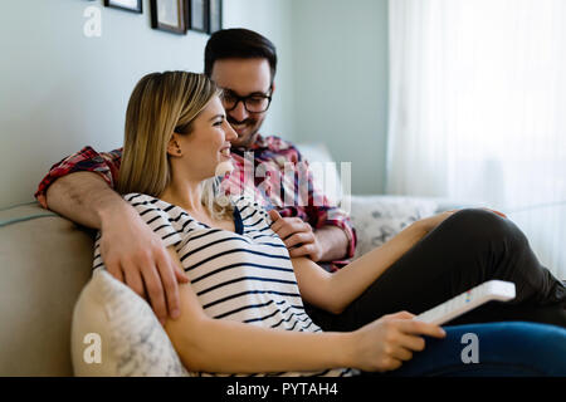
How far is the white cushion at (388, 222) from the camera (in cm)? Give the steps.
Edge pixels: (350, 212), (437, 212)
True size ~ 36.1 cm
Apparent size = 437 - 350 = 87 px
Focal length ~ 500 px
Distance from the camera = focal length * true size / apparent size = 500 * 36.1 / 87 = 207.5 cm
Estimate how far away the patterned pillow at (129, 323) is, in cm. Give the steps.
Edge pixels: (73, 373), (189, 373)
True size ~ 17.9 cm
Apparent size = 189 - 73 = 116 px
Distance from the camera = focal length * true size / apparent size = 500 * 17.9 / 116 = 77.2 cm
